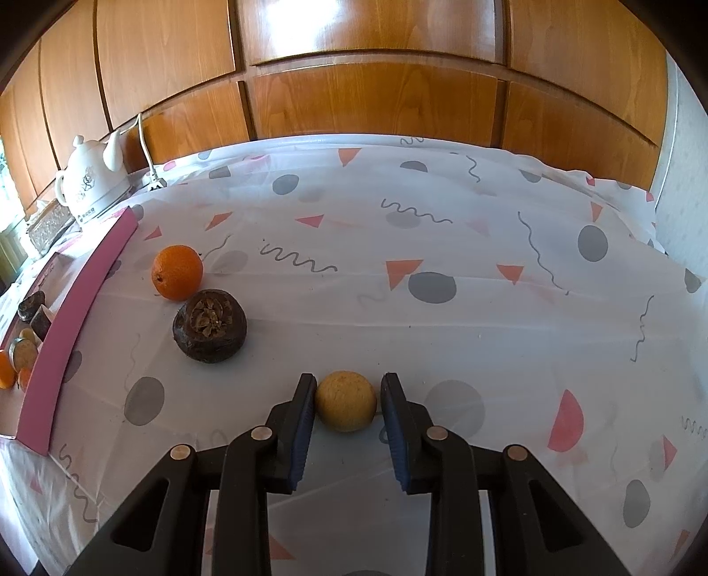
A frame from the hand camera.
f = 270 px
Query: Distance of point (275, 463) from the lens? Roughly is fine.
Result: About 7 cm.
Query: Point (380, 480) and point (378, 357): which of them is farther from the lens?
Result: Point (378, 357).
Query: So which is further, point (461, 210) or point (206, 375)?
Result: Point (461, 210).
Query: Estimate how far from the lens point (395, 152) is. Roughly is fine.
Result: About 25 cm.
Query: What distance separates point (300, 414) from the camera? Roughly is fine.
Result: About 9 cm.
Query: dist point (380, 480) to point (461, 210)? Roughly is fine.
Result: About 22 cm.
